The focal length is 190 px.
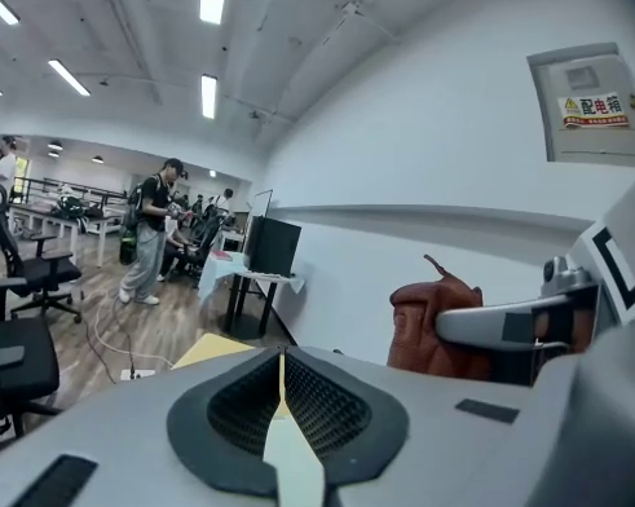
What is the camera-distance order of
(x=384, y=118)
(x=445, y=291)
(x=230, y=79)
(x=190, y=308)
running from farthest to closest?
1. (x=230, y=79)
2. (x=190, y=308)
3. (x=384, y=118)
4. (x=445, y=291)

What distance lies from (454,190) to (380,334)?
894 mm

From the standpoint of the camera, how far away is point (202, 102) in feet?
7.624

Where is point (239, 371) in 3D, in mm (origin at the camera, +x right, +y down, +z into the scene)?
(-33, 54, 76)

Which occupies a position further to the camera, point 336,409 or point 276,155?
point 276,155

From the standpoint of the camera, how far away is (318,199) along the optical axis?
194.2 cm

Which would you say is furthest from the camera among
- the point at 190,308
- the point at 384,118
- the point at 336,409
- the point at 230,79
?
the point at 230,79

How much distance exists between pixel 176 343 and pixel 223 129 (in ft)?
15.195

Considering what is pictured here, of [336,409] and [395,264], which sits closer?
[336,409]

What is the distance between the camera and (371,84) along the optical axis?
148.1 centimetres

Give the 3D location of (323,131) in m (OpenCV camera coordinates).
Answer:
(0.120, -1.481, 2.169)

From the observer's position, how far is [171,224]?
2.585 meters

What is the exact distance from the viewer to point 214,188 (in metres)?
4.378

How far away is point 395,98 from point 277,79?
7.077ft

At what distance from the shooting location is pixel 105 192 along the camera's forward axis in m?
2.877

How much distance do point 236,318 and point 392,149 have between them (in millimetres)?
2305

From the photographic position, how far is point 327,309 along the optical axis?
5.498 feet

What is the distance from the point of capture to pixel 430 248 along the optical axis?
1.054 m

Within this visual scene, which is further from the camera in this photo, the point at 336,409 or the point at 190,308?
the point at 190,308

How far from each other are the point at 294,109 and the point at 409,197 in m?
2.896

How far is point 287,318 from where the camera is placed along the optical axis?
2243 mm

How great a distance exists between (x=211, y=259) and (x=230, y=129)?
3913 millimetres

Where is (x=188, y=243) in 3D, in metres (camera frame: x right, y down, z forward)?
(-2.018, -0.152, 2.646)
